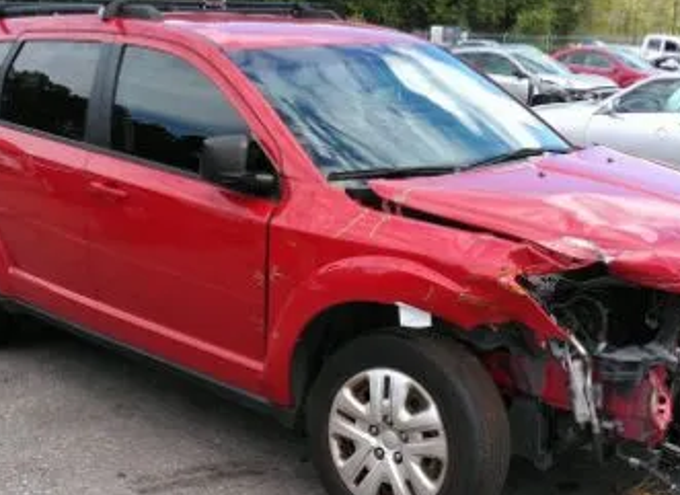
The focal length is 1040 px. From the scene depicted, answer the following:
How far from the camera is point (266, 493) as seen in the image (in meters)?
4.14

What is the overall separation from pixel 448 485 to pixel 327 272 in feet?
2.81

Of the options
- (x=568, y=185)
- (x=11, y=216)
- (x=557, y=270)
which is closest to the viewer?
(x=557, y=270)

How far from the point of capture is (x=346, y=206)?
3.76 metres

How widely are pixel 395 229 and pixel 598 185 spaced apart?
91cm

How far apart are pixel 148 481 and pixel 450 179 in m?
1.74

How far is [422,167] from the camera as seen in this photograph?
411 centimetres

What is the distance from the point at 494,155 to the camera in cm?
441

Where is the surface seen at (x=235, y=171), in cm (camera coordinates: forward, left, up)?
(380, 38, 28)

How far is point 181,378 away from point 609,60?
20.5 metres

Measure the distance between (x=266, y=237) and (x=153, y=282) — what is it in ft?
2.54

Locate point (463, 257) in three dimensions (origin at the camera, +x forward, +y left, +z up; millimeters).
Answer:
(3377, -403, -34)

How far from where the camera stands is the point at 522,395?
3.51 m

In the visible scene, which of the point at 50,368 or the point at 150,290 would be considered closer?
the point at 150,290

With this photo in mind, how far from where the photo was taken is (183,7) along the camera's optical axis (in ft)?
17.6

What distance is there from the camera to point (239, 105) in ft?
13.6

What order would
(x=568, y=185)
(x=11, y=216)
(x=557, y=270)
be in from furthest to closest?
1. (x=11, y=216)
2. (x=568, y=185)
3. (x=557, y=270)

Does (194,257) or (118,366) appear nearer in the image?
(194,257)

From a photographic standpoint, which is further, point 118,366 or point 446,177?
point 118,366

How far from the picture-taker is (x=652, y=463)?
11.2 feet

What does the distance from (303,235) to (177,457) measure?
130cm

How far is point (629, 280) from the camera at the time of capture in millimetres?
3310

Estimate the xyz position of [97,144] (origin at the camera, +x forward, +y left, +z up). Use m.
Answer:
(4.76, 1.10, 0.47)
